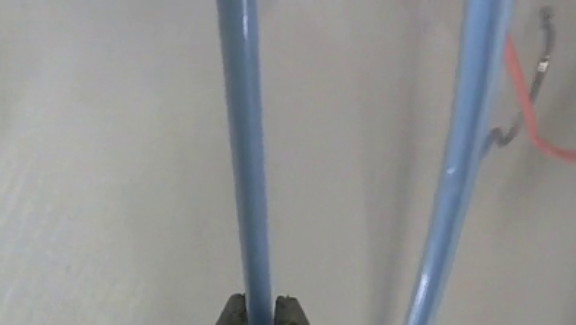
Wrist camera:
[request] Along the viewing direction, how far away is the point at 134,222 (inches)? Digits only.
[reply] 7.4
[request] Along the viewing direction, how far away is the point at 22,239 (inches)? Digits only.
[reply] 6.5
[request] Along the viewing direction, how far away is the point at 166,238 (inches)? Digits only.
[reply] 7.7
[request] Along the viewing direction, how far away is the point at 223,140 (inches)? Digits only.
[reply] 8.0
